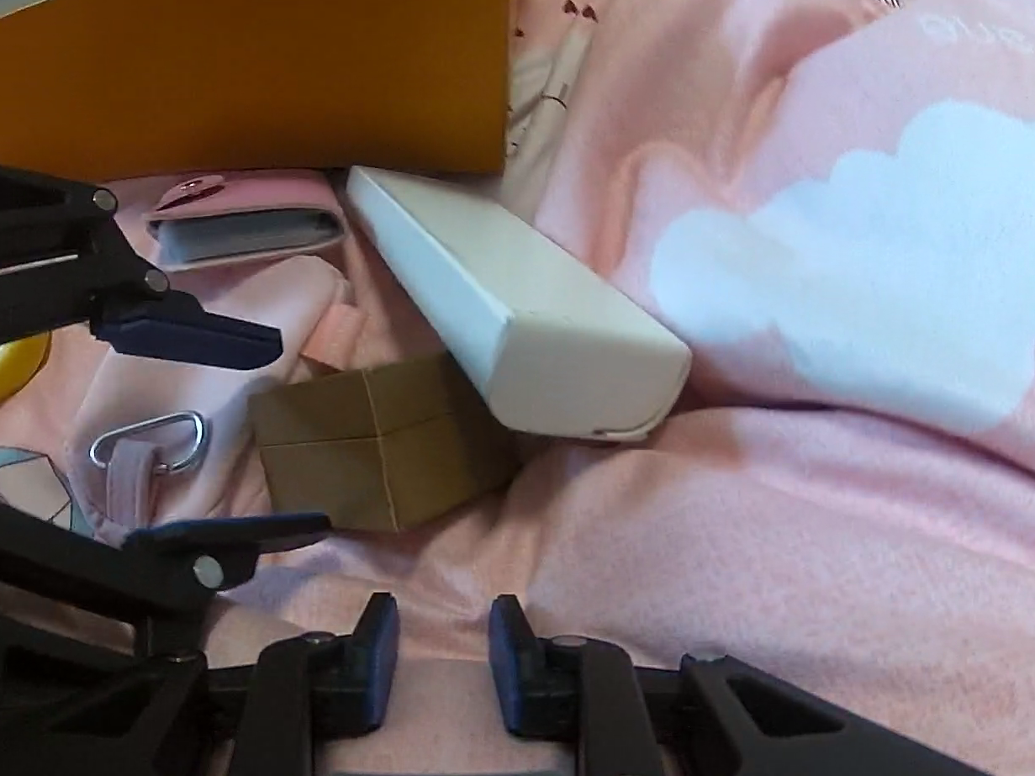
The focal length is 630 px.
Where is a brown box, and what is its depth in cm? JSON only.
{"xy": [376, 446], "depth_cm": 16.0}
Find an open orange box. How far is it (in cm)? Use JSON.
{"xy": [258, 59], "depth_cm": 20.0}
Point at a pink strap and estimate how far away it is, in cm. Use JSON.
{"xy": [130, 484], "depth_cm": 18.3}
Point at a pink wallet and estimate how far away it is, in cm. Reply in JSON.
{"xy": [245, 227], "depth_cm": 21.4}
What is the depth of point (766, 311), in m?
0.14
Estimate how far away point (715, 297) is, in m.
0.15
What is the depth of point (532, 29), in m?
0.28
